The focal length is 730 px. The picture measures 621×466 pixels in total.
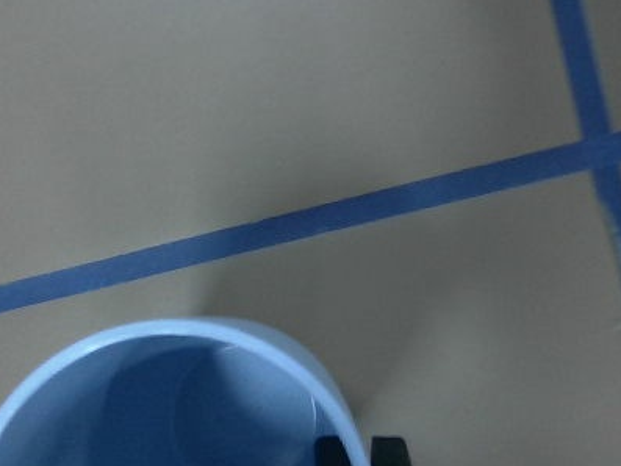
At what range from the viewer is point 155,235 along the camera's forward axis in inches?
10.40

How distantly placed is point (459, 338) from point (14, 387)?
164 millimetres

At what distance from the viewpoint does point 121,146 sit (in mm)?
264

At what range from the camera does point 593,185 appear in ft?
0.801

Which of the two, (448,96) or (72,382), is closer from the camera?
(72,382)

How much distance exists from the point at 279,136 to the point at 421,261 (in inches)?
2.60

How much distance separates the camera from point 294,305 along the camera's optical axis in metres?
0.259

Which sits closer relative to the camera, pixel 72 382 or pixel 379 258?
pixel 72 382

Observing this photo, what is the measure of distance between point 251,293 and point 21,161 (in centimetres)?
9.8

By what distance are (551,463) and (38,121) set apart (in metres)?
0.218

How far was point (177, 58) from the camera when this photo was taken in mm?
259

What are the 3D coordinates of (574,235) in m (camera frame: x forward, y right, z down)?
(0.245, 0.089, 0.001)

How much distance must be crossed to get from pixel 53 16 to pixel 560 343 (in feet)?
0.698

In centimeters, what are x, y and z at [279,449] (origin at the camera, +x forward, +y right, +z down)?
(24.2, -1.0, 7.1)

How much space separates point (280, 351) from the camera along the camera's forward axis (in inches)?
6.45

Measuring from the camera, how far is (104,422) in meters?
0.212

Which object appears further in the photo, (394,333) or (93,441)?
(394,333)

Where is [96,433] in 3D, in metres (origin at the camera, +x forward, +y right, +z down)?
(0.209, -0.061, 0.057)

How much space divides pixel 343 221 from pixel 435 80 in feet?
0.189

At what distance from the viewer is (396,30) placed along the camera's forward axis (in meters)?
0.249

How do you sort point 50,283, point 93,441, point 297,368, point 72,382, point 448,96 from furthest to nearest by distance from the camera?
point 50,283
point 448,96
point 93,441
point 72,382
point 297,368

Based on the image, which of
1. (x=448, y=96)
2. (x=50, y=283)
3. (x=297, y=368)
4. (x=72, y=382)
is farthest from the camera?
(x=50, y=283)

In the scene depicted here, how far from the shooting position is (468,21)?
0.246m
